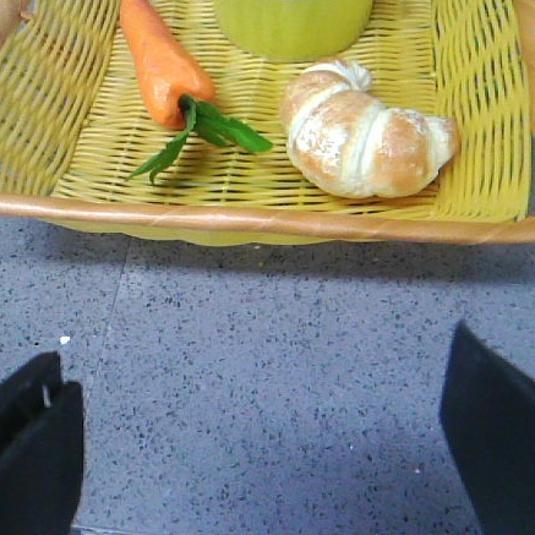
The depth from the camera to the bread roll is 294 millimeters.
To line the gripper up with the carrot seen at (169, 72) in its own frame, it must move 33 millimeters up.
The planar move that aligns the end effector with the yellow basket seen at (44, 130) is 118 millimeters left and 2 millimeters up.
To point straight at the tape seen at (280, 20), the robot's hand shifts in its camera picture up.
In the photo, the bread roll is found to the right of the gripper.
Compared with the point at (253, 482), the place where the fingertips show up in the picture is higher.
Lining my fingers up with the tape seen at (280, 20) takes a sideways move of 16 millimeters right.
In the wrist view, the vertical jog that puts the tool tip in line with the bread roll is 3 millimeters up.
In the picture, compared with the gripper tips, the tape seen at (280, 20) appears higher.
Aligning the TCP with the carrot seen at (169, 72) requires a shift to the left.
